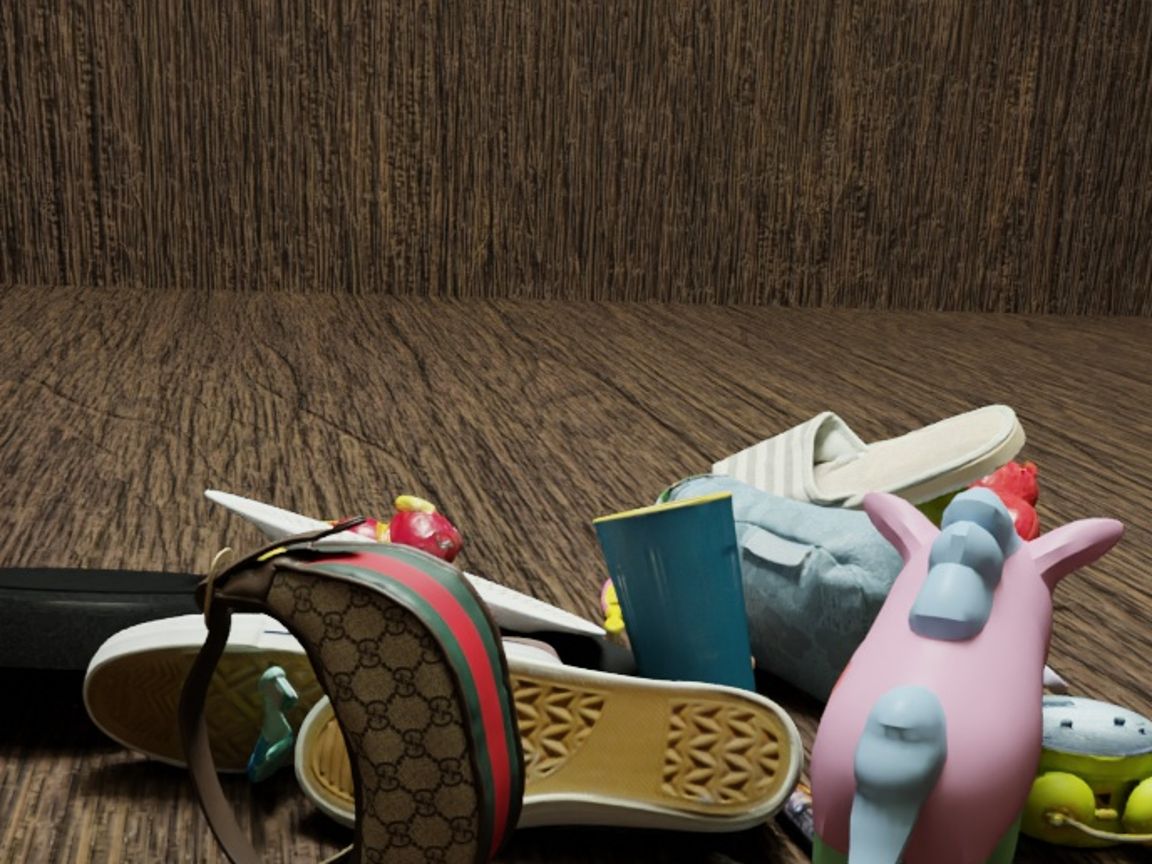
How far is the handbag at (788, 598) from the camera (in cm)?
92.6
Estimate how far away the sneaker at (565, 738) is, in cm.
72.7
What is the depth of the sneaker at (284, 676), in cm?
78.9
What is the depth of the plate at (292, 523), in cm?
90.0
